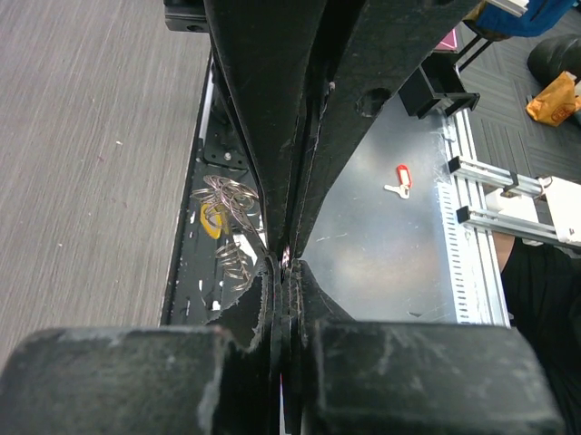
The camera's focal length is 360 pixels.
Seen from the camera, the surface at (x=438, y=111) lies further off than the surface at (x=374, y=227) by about 17.4 centimeters.
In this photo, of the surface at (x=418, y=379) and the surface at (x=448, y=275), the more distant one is the surface at (x=448, y=275).
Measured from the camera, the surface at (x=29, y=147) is 44.4 centimeters away.
